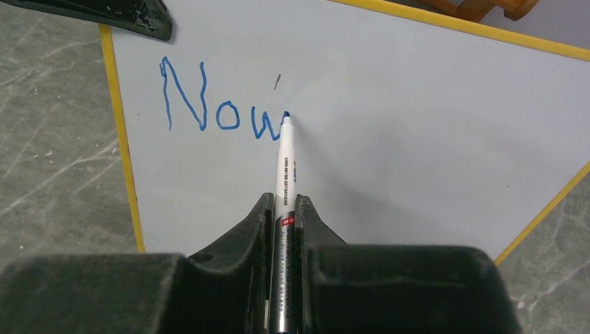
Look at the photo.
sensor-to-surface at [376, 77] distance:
18.9 centimetres
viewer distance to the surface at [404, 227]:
26.8 centimetres
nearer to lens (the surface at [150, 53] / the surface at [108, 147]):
the surface at [150, 53]
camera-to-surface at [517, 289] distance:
39.2 centimetres
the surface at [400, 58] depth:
18.2 centimetres
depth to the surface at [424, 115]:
20.5 centimetres
